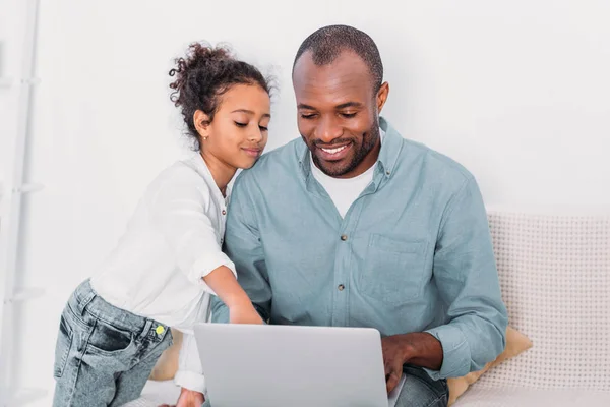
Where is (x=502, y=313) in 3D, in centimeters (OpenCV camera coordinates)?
(43, 24, 187)

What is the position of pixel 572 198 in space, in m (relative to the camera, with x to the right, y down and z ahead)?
(0.71, -0.01, 2.29)

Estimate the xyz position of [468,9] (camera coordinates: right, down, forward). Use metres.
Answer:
(0.43, -0.51, 2.28)

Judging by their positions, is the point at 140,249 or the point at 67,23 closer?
the point at 140,249

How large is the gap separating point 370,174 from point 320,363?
0.59 m

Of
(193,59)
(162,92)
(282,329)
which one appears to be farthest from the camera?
(162,92)

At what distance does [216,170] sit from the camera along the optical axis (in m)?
2.03

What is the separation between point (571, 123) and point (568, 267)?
1.43ft

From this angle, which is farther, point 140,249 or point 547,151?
point 547,151

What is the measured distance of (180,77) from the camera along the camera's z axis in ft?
6.91

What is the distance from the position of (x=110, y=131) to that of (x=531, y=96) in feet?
3.93

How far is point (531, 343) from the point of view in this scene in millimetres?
2016

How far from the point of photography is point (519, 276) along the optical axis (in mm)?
2045

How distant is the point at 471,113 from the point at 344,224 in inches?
24.1

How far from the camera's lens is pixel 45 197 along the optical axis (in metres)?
2.64

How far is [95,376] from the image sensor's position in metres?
1.93

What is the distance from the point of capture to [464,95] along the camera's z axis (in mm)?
2309

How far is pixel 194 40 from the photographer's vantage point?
246cm

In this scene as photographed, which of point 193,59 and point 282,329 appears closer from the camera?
point 282,329

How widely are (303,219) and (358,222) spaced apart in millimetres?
128

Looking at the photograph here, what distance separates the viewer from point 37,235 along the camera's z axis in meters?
2.66

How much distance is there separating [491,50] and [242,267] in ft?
2.91

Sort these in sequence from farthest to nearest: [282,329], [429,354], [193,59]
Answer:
[193,59] → [429,354] → [282,329]
